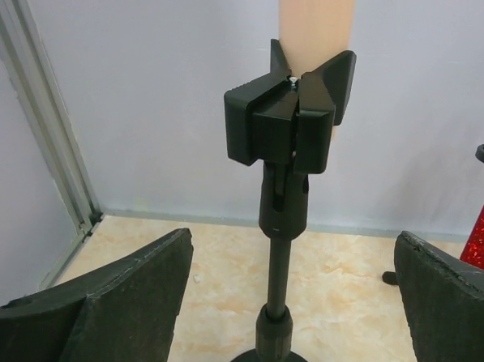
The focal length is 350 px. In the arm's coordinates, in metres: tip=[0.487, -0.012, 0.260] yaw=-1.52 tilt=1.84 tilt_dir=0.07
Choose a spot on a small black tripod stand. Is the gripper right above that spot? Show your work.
Small black tripod stand: at (284, 109)
Where the gripper would land: (289, 239)
Offset right in the image ≈ -0.005 m
Offset up in the image ≈ 0.007 m
Image right, in the arm's axes = (cos(yaw), sin(yaw)) = (cos(-1.52), sin(-1.52)) = (0.051, -0.999)
Image up, in the arm's axes = (-sin(yaw), cos(yaw)) = (0.999, 0.051)
Move = offset right × image right + offset up × image up = -0.005 × (0.051, -0.999) + 0.007 × (0.999, 0.051) = (0.007, 0.005) m
Goal = tip + move = (0.487, -0.012) + (0.007, 0.005) = (0.494, -0.007) m
Distance to move = √(0.007² + 0.005²) = 0.009 m
Lined up (within 0.02 m)? 0.009 < 0.02, so yes
